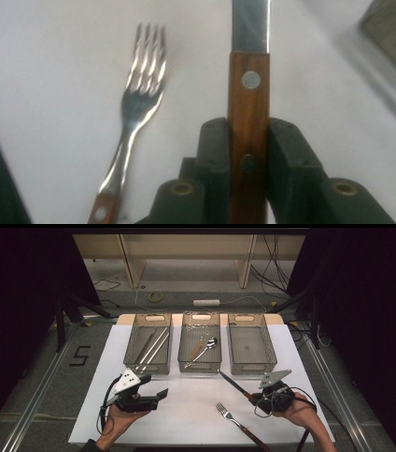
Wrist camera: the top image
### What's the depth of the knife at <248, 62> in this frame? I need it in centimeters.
About 8.8 centimeters.

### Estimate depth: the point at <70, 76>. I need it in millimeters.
Roughly 201 millimeters from the viewpoint.

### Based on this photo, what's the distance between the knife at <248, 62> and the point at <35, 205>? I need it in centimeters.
It's about 15.5 centimeters.

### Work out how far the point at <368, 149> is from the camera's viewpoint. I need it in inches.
6.6 inches from the camera.

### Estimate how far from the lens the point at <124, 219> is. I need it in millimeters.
Around 167 millimeters.

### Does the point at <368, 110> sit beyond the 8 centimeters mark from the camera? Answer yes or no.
yes

